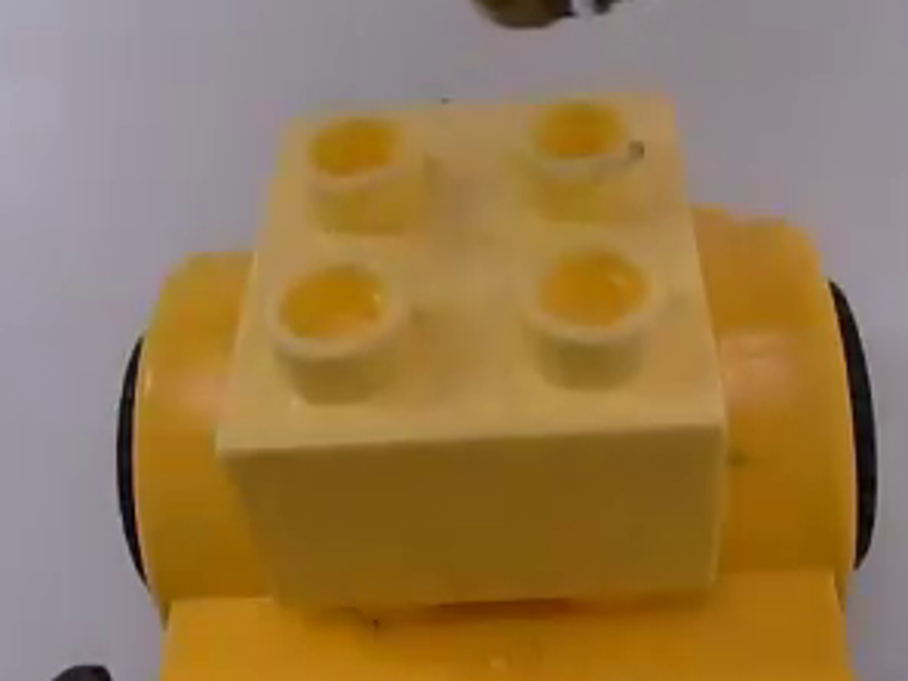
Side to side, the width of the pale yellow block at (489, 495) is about 33 millimeters.
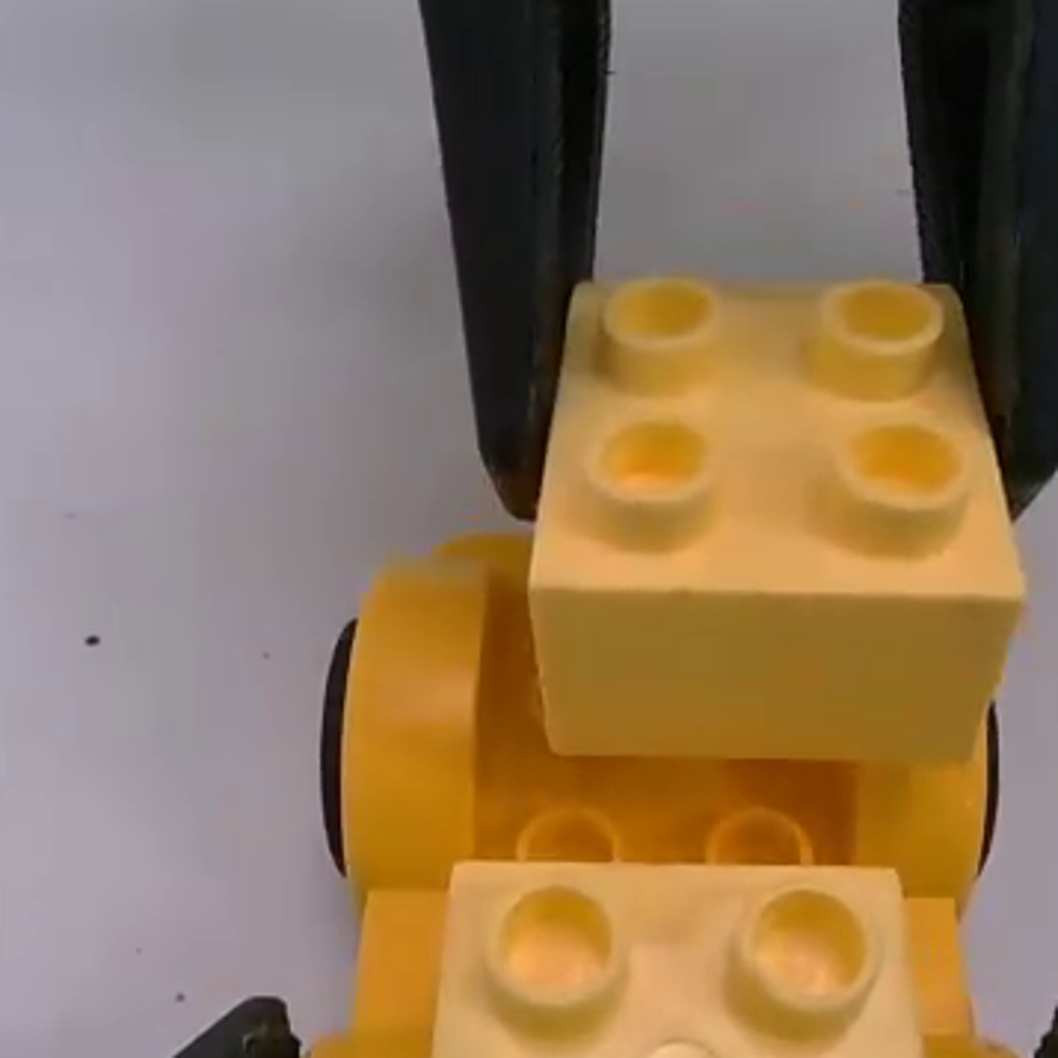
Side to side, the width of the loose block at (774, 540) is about 33 millimeters.
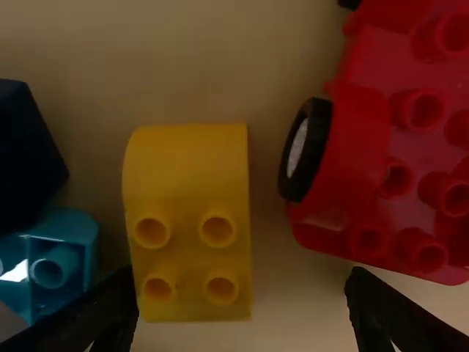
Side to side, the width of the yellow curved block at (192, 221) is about 31 millimeters.
